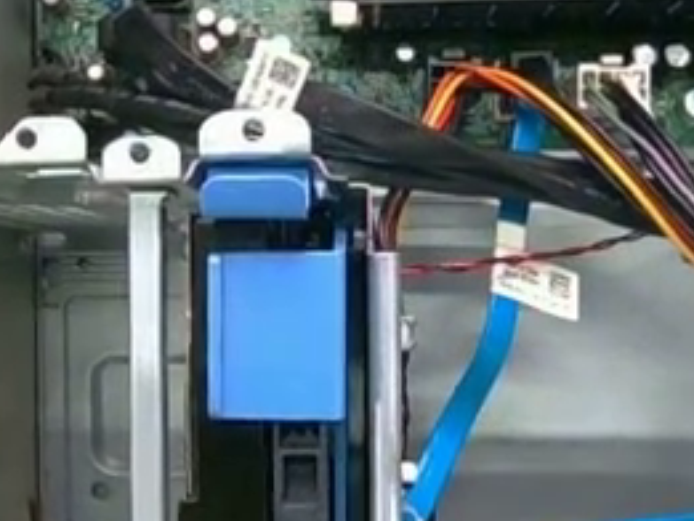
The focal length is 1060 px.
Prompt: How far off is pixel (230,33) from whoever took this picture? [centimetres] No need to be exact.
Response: 30 centimetres

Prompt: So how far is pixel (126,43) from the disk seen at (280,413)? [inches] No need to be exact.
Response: 5 inches

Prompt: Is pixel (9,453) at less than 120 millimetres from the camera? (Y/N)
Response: N

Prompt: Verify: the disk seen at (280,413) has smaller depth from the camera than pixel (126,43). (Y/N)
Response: Y

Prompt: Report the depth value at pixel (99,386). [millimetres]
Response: 317 millimetres

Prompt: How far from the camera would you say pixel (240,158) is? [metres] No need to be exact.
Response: 0.16 metres

